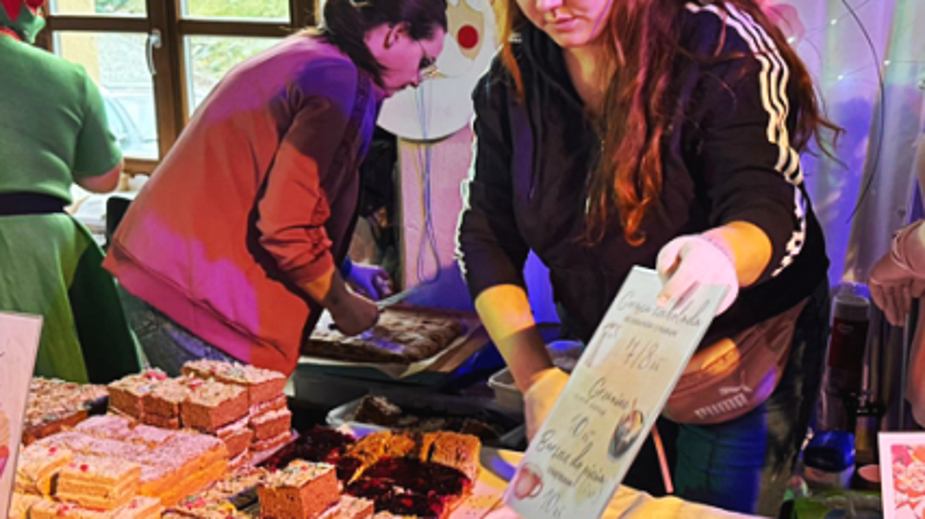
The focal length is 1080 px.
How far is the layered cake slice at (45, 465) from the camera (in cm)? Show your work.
Edges: (47, 441), (35, 494)
Physical span ≈ 8.5 cm
Span in the image = √((47 − 35)² + (494 − 441)²) = 54 px
Distance = focal length × physical span / span in the image = 1080 × 8.5 / 54 = 170.0 cm
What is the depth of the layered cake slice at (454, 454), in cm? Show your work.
Edges: (421, 448), (480, 461)
Physical span ≈ 10.6 cm
Span in the image = √((480 − 421)² + (461 − 448)²) = 60 px
Distance = focal length × physical span / span in the image = 1080 × 10.6 / 60 = 190.8 cm
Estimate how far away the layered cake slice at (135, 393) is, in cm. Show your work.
Edges: (154, 369), (128, 417)
Physical span ≈ 10.0 cm
Span in the image = √((154 − 128)² + (417 − 369)²) = 55 px
Distance = focal length × physical span / span in the image = 1080 × 10.0 / 55 = 196.4 cm
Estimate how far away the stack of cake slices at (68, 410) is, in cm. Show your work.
Edges: (24, 410), (106, 409)
Physical span ≈ 15.6 cm
Span in the image = √((106 − 24)² + (410 − 409)²) = 82 px
Distance = focal length × physical span / span in the image = 1080 × 15.6 / 82 = 205.5 cm
